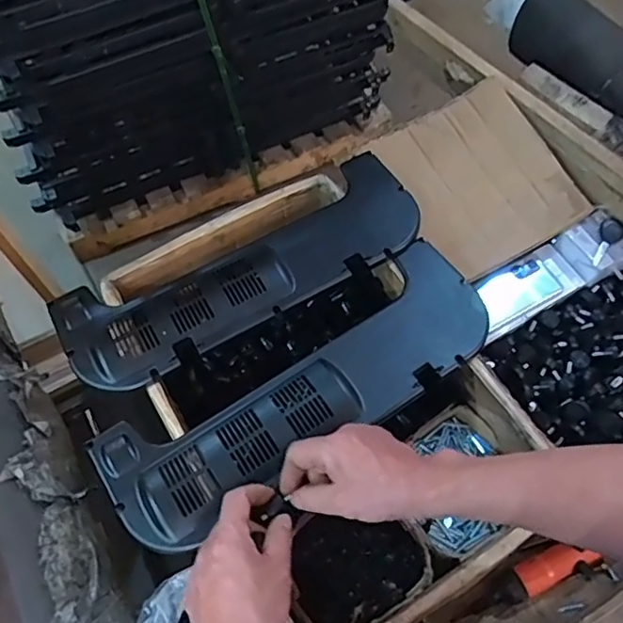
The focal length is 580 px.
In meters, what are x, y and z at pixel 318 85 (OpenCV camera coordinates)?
(0.023, -0.727, 1.856)

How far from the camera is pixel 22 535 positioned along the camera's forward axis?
0.590 meters

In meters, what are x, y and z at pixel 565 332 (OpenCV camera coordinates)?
(0.362, 0.030, 0.825)

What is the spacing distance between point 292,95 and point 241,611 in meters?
1.652

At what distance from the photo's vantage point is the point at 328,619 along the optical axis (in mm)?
671

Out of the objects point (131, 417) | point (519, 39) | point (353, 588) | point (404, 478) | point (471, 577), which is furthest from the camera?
point (519, 39)

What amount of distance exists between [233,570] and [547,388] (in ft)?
1.609

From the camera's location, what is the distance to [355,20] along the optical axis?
1815 millimetres

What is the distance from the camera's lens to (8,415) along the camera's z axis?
2.141 feet

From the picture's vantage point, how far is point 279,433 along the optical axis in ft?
2.024

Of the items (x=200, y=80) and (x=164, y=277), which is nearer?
(x=164, y=277)

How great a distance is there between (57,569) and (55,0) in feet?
3.638

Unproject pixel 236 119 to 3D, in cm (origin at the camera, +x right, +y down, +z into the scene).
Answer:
(-20.4, -52.4, 157.3)

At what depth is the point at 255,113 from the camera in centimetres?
178.4

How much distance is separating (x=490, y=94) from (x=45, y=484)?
823mm

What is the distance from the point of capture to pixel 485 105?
90.5 centimetres

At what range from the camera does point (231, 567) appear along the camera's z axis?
471mm

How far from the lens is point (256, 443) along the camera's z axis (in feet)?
2.023

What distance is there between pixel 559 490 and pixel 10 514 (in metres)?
0.533

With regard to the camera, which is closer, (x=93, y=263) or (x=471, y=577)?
(x=471, y=577)

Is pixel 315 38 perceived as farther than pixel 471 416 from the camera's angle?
Yes

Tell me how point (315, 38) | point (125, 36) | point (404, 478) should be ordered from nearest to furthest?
point (404, 478)
point (125, 36)
point (315, 38)

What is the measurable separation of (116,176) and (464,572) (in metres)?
1.637
